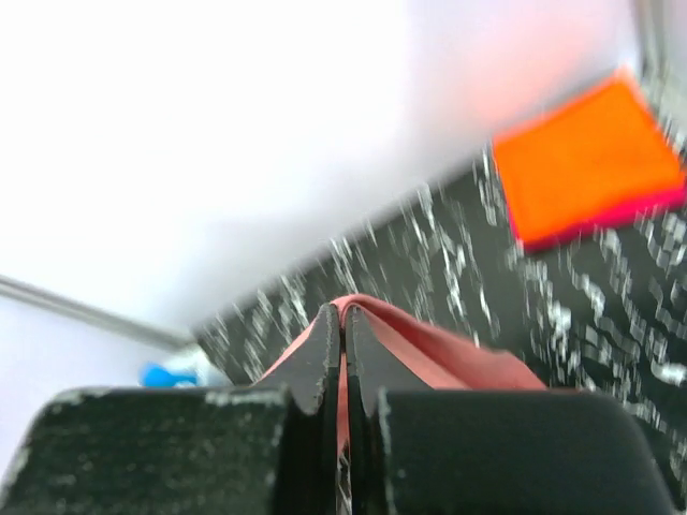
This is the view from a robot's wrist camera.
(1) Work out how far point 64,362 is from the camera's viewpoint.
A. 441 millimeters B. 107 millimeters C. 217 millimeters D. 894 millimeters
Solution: D. 894 millimeters
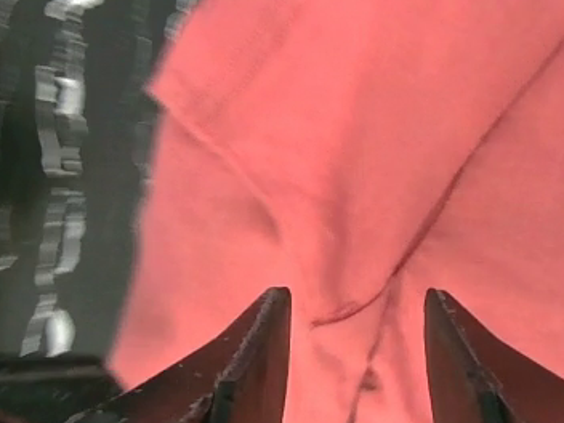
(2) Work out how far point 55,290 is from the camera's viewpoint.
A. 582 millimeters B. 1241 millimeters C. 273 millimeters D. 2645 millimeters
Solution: C. 273 millimeters
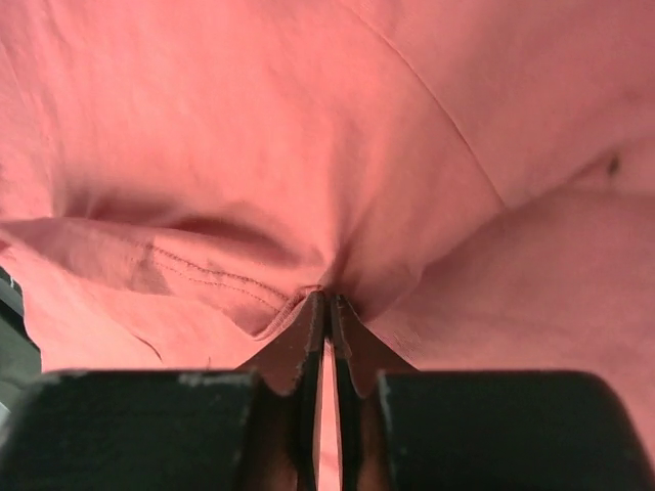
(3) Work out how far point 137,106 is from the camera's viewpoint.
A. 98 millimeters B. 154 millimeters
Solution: B. 154 millimeters
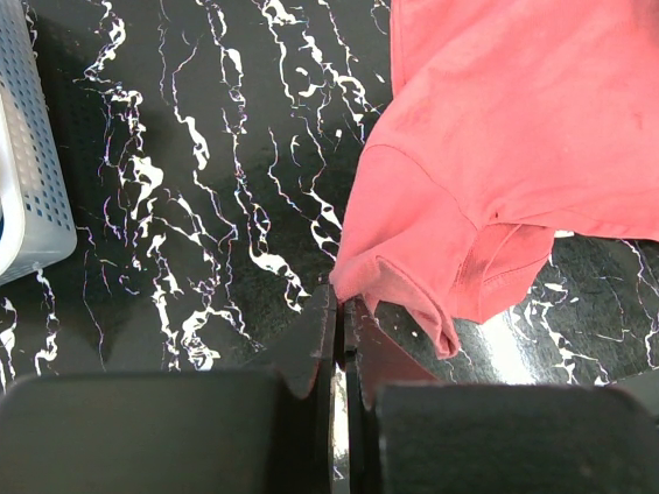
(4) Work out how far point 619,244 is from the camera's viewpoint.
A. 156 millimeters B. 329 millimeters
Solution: B. 329 millimeters
